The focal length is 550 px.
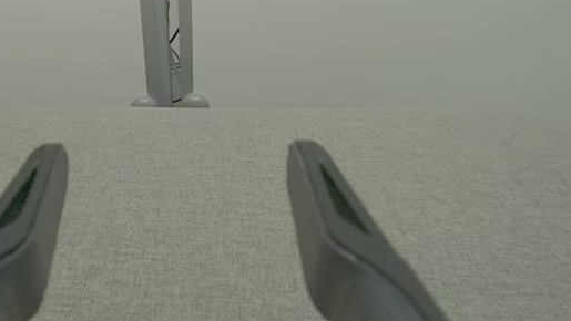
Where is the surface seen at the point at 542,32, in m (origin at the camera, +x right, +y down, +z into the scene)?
(0.322, -0.167, 0.764)

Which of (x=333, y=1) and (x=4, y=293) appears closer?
(x=4, y=293)

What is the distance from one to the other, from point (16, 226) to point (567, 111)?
33.75 inches

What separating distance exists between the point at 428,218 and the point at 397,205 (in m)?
0.019

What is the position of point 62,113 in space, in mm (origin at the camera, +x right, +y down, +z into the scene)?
(-191, -40, 444)

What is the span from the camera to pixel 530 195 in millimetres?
383

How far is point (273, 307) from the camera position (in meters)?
0.269

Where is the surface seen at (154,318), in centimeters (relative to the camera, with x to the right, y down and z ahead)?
(-6.0, 7.3, 25.3)

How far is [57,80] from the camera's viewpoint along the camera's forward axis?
2.372 ft

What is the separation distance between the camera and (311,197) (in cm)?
9.5

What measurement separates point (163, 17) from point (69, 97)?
0.597 ft

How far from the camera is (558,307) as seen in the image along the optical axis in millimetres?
297

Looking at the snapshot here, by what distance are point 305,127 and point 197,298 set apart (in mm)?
207

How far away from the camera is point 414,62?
0.771m

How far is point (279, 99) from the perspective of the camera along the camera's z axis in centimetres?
77.9

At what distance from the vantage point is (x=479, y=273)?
31.1 centimetres

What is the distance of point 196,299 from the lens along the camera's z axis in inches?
10.47

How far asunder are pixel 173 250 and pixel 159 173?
0.080 meters

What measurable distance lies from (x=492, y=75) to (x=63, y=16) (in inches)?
22.80
